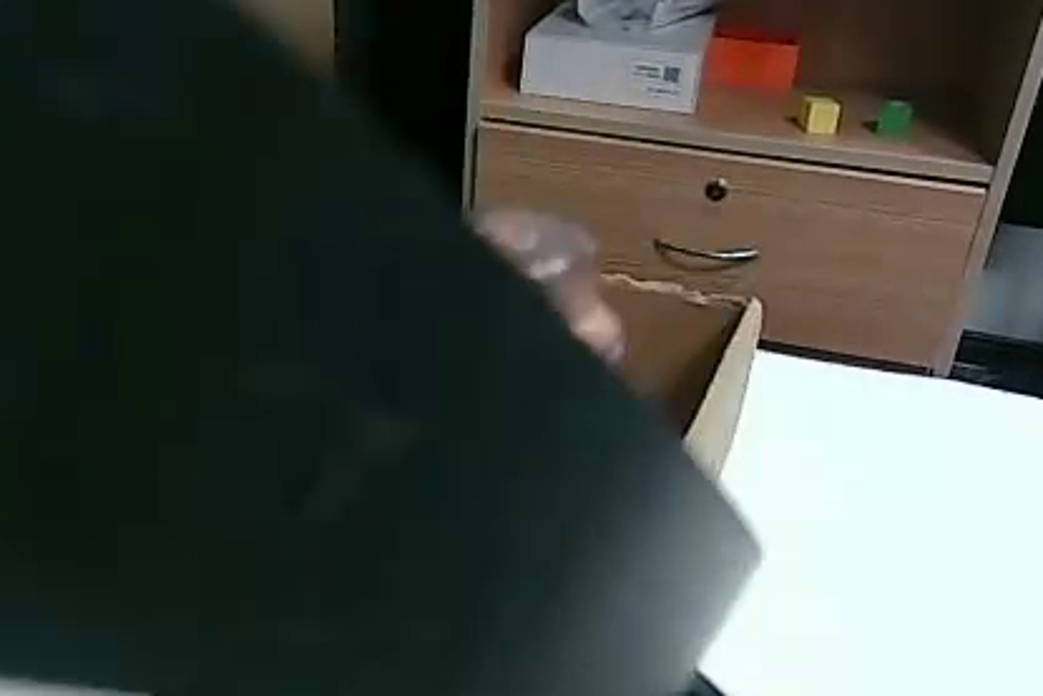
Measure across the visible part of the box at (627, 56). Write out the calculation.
Physical size ~ 25.6 cm
Edge pixels: (527, 44), (701, 65)
Size in the image = sqrt((701 - 527)**2 + (65 - 44)**2) = 175 px
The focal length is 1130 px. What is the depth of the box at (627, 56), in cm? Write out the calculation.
Depth = focal length * physical size / size in the image = 1130 * 25.6 / 175 = 165.3 cm
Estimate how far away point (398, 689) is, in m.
0.075
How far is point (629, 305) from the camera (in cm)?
44.9
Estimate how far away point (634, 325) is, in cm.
45.4
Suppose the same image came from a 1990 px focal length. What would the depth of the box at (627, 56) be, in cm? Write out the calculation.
Depth = focal length * physical size / size in the image = 1990 * 25.6 / 175 = 291.1 cm
